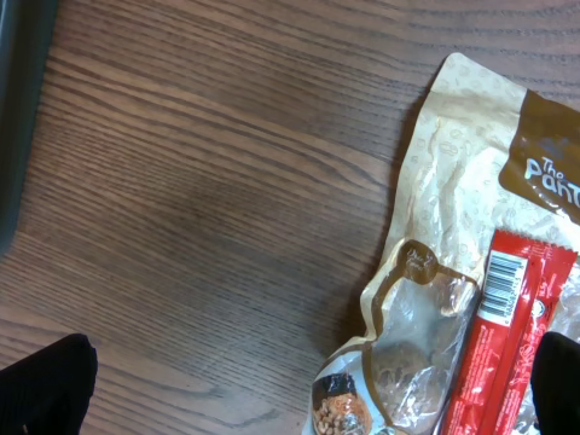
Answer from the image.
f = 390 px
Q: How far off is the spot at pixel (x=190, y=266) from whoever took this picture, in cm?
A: 23.6
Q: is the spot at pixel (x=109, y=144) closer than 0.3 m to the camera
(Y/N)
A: Y
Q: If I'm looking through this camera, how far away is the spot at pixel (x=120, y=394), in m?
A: 0.255
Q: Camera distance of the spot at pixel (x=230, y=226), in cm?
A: 22.9
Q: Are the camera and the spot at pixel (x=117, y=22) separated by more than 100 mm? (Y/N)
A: Y
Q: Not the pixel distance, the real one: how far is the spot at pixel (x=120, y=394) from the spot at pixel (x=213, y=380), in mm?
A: 64
